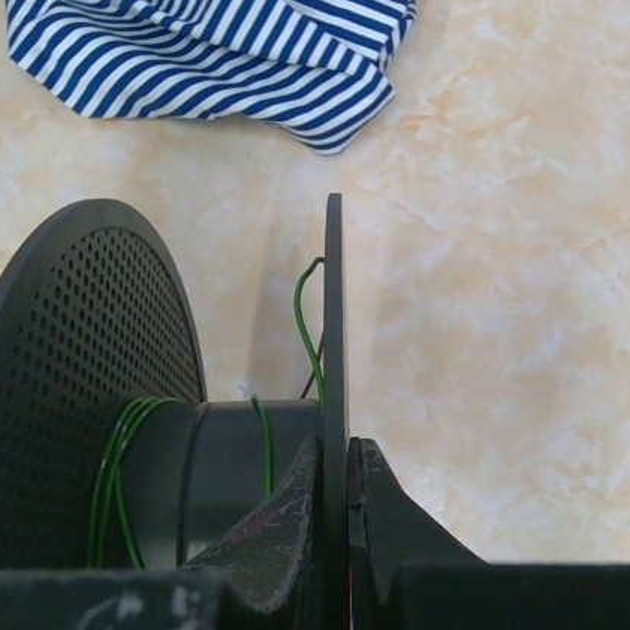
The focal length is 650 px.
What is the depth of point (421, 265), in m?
0.37
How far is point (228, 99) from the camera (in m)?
0.33
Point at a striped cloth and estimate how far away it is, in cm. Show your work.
Position in the image: (277, 60)
Edges: (32, 75), (383, 75)
Span in pixels = 383 - 32 = 351 px
Real span ~ 19.1 cm
Depth = focal length * real span / span in pixels = 650 * 19.1 / 351 = 35.4 cm
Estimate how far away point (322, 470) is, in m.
0.12
